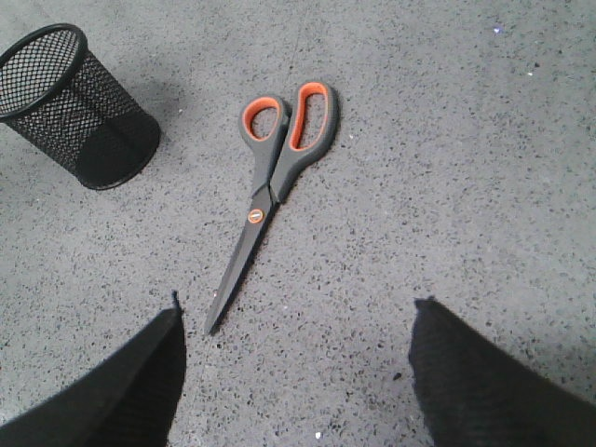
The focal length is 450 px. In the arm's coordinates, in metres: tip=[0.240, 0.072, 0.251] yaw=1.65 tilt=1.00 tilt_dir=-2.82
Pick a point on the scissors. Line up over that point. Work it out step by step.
Scissors: at (280, 155)
Going straight down, the gripper lands at: (405, 422)
Gap right in the image ≈ -0.056 m
Gap up in the image ≈ 0.174 m
Image right, in the arm's axes = (cos(yaw), sin(yaw)) = (cos(1.65), sin(1.65)) = (-0.079, 0.997)
Image up, in the arm's axes = (-sin(yaw), cos(yaw)) = (-0.997, -0.079)
Move = gap right × image right + gap up × image up = -0.056 × (-0.079, 0.997) + 0.174 × (-0.997, -0.079) = (-0.169, -0.070) m
Target = tip + move = (0.240, 0.072) + (-0.169, -0.070) = (0.071, 0.002) m
Distance to move = √((-0.169)² + (-0.070)²) = 0.183 m
Lined up before the move (within 0.02 m)? 0.183 ≥ 0.02, so no
